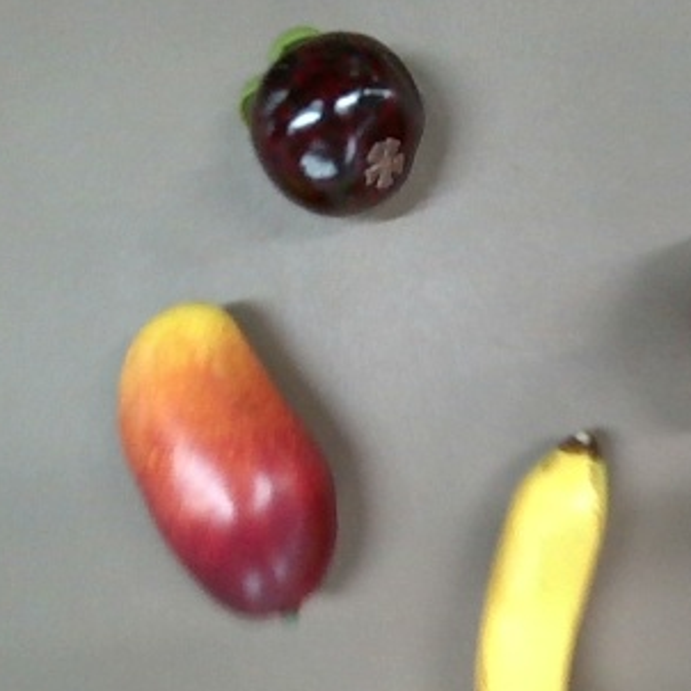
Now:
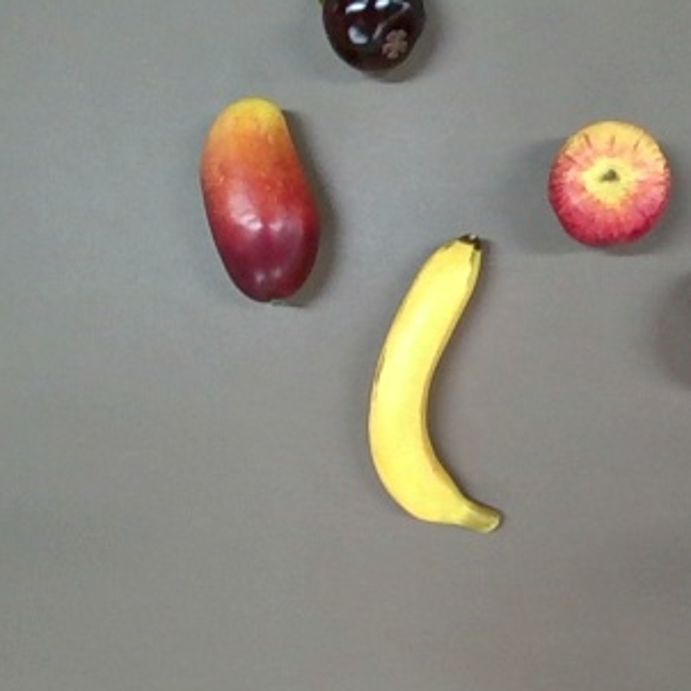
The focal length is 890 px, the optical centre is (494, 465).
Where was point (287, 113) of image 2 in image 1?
[236, 308]
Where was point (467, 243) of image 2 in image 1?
[579, 452]
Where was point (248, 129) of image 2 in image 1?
[176, 363]
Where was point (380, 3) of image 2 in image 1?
[344, 103]
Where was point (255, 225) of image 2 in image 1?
[225, 510]
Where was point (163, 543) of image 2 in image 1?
out of view
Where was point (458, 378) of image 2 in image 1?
[605, 650]
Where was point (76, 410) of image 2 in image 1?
out of view
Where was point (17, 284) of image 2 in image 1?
out of view
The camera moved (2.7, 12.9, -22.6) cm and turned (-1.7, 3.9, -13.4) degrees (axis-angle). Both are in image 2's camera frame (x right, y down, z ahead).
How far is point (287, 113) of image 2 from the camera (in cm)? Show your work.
In image 1: (236, 308)
Lens distortion: small
Without the rotation = (236, 308) rotated by (1.7, -3.9, 13.4) degrees = (216, 213)
Parallax in y = 213 − 113 = 100 px
Pixels from centre = 213 − 465 = -252 px
Depth = (focal length × move down − pixels from centre × move ahead) / parallax = (890 × 12.9 − (-252) × (-22.6)) / 100 = (11481 − 5695.2) / 100 = 5785.8 / 100 = 57.9 cm
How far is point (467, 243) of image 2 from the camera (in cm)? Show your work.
In image 1: (579, 452)
Lens distortion: small
Without the rotation = (579, 452) rotated by (1.7, -3.9, 13.4) degrees = (523, 439)
Parallax in y = 439 − 243 = 196 px
Pixels from centre = 439 − 465 = -26 px
Depth = (focal length × move down − pixels from centre × move ahead) / parallax = (890 × 12.9 − (-26) × (-22.6)) / 196 = (11481 − 587.6) / 196 = 10893.4 / 196 = 55.6 cm
